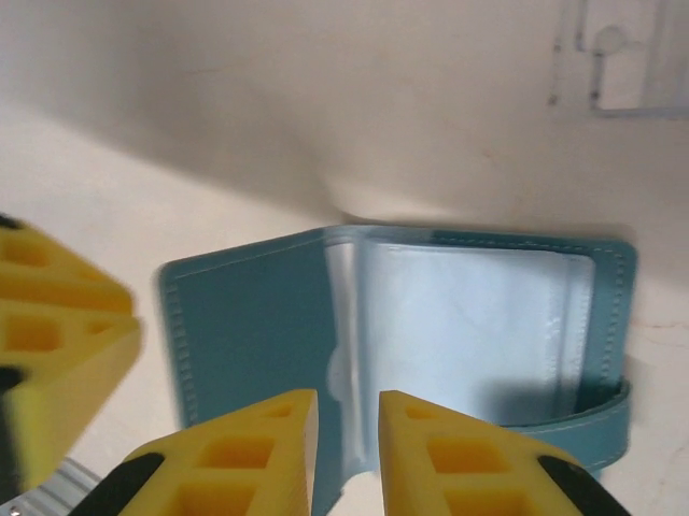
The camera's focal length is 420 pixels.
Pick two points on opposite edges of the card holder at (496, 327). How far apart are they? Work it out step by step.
Actual size ≈ 12.8 cm
Opposite edges: (178, 394), (627, 323)
Apparent size = √((627 − 178)² + (394 − 323)²) = 455 px
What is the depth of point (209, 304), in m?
0.110
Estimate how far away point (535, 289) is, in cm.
13.0
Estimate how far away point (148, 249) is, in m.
0.193
